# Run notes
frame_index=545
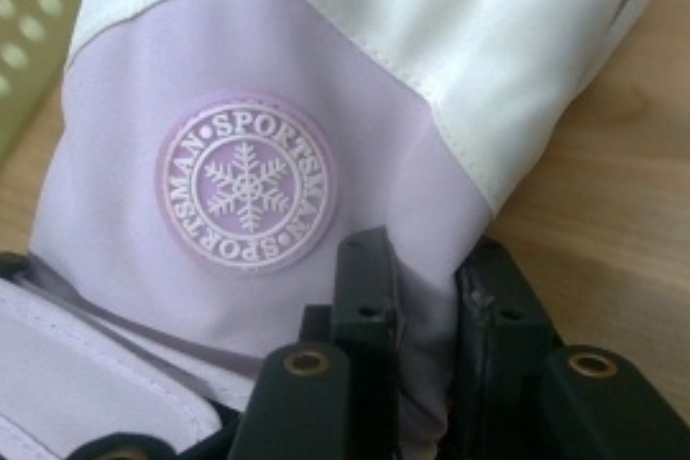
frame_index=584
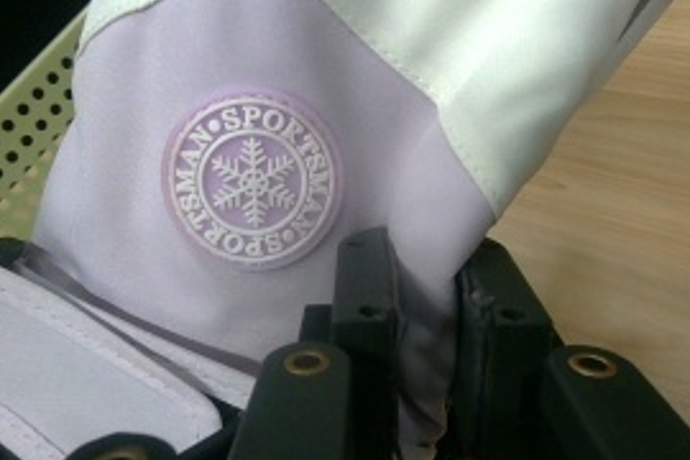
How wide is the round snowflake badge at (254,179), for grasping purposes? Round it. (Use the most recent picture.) 1 in
